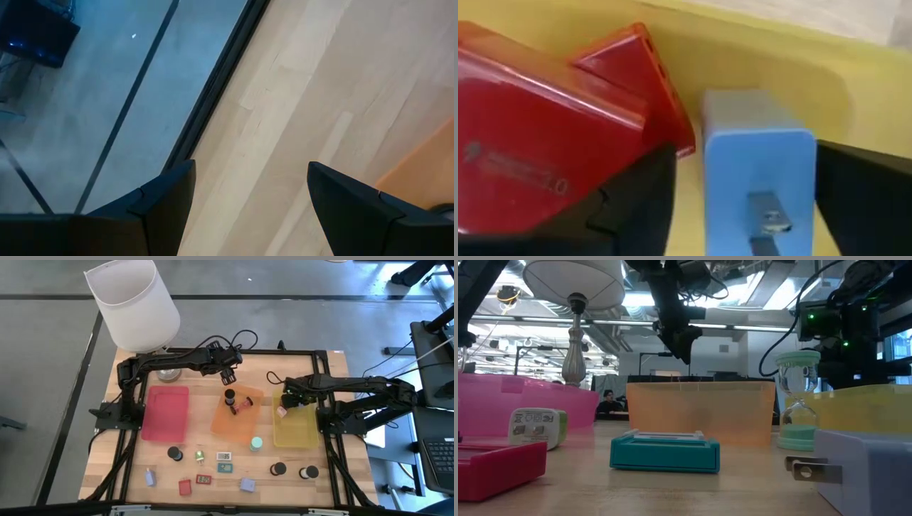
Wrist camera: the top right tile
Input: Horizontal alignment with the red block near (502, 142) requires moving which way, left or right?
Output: Left.
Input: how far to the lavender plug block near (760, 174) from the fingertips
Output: Roughly 23 mm.
